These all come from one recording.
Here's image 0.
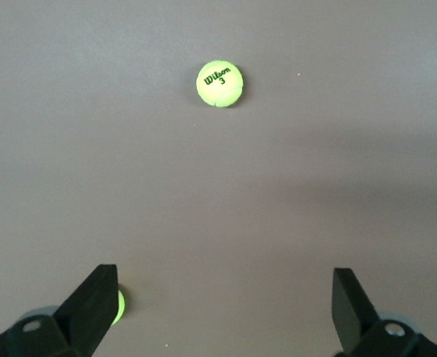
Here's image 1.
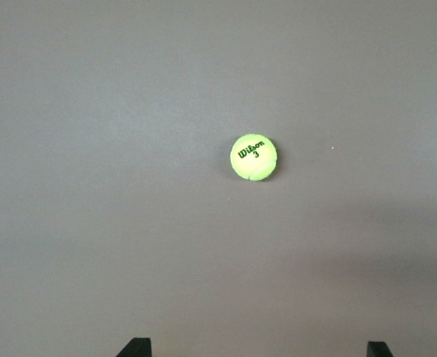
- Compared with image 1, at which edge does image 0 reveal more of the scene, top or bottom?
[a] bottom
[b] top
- [a] bottom
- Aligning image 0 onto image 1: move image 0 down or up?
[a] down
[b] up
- [a] down
